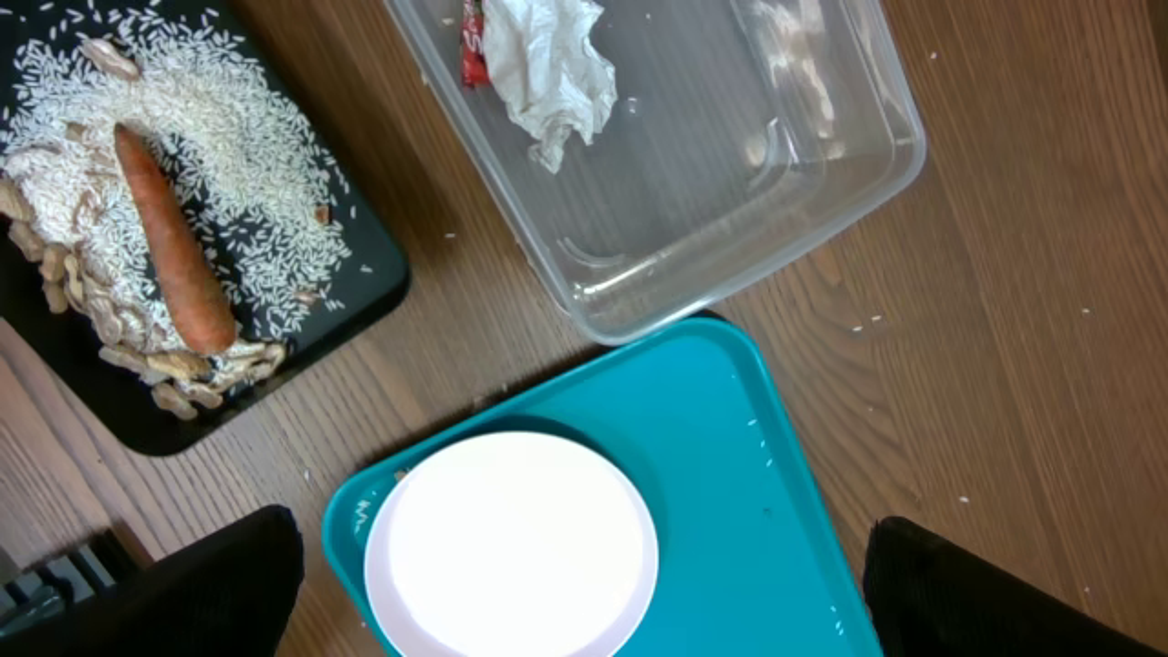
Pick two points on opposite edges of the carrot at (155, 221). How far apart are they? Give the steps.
Physical size ≈ 12.2 cm
Edge pixels: (115, 140), (220, 351)
Size in the image = √((220 − 115)² + (351 − 140)²) = 236 px
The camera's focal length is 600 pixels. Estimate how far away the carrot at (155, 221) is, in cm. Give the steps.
Depth = focal length × physical size ÷ size in the image = 600 × 12.2 ÷ 236 = 31.0 cm
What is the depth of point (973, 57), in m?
0.376
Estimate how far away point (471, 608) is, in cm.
38.6
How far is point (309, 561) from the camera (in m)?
0.372
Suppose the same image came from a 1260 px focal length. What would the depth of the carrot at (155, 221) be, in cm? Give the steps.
Depth = focal length × physical size ÷ size in the image = 1260 × 12.2 ÷ 236 = 65.1 cm
